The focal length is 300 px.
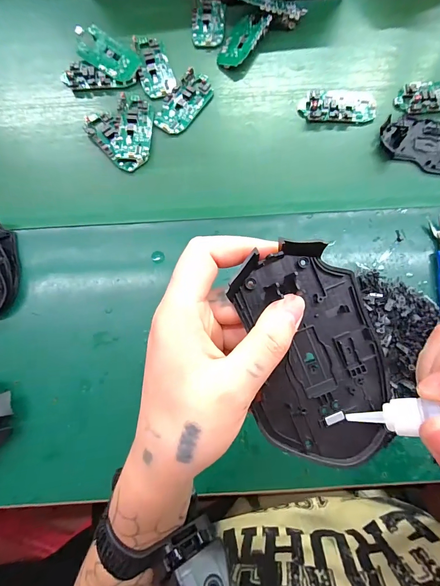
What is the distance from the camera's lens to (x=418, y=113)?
392mm

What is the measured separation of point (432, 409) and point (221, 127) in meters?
0.39

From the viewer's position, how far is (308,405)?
158 millimetres

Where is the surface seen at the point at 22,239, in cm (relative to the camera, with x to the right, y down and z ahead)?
(-23.5, -6.4, 35.9)

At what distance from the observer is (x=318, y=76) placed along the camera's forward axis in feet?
1.35

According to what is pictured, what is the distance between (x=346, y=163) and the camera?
0.39 meters

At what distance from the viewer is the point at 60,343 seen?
0.34 metres

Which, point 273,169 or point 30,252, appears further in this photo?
point 273,169

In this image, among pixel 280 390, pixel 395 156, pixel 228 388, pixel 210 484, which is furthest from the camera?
pixel 395 156

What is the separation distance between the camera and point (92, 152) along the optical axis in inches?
15.39

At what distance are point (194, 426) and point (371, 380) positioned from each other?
9.6cm

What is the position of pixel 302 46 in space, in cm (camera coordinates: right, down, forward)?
(12.1, -36.2, 44.3)

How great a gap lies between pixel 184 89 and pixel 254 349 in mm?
398

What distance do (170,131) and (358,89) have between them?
0.26 metres

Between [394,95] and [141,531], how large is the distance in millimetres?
538

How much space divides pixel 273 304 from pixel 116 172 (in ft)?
1.06

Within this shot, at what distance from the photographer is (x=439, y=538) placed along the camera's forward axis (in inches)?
8.45

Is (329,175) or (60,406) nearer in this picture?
(60,406)

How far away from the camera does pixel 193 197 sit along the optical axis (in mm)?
402

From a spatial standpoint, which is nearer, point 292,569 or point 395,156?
point 292,569

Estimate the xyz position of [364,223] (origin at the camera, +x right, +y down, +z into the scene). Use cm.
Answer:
(17.2, -8.2, 35.8)

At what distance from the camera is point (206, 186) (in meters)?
0.41

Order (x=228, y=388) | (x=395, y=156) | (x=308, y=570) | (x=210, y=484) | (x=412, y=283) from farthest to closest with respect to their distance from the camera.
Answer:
(x=395, y=156) > (x=412, y=283) > (x=210, y=484) > (x=308, y=570) > (x=228, y=388)
